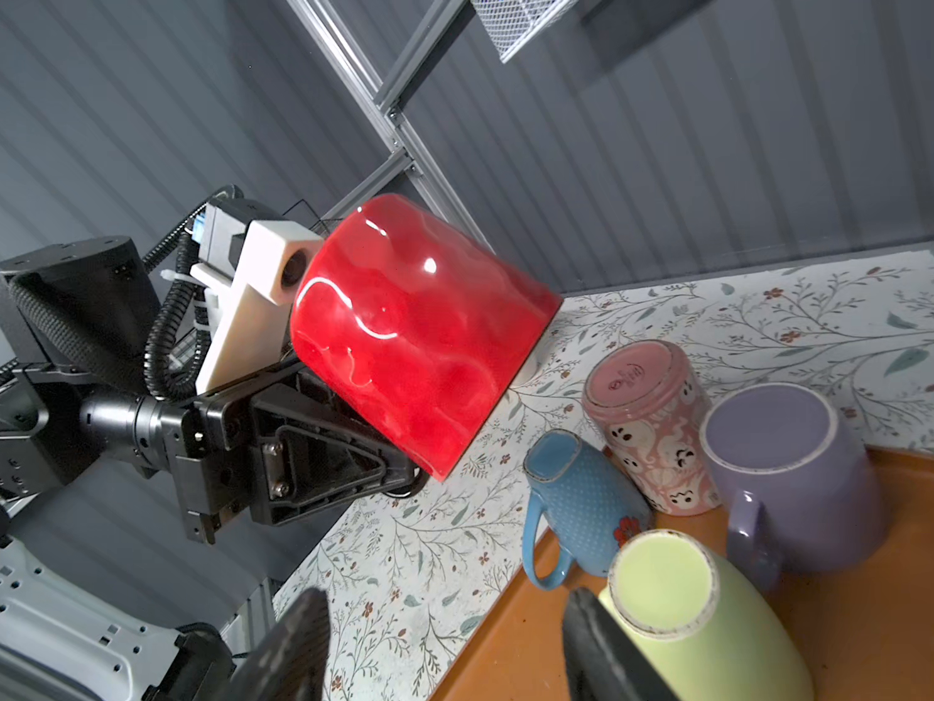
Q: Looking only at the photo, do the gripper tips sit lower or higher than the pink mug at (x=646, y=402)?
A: lower
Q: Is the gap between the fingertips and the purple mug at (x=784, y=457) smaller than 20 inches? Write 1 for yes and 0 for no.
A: 1
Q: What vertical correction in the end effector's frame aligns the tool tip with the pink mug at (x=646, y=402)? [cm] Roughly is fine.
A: 7 centimetres down
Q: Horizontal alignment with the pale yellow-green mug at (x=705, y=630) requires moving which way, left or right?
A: right
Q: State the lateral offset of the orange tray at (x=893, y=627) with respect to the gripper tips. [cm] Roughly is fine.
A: 25 centimetres to the right
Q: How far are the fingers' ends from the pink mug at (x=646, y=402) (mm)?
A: about 259 millimetres
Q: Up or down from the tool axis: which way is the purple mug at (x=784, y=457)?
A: down
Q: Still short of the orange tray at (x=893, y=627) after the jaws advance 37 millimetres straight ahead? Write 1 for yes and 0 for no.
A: 1
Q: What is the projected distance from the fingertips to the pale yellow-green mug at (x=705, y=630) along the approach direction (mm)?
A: about 64 millimetres
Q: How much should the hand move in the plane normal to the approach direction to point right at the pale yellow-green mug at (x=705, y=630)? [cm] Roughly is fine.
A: 12 centimetres to the right, 11 centimetres down
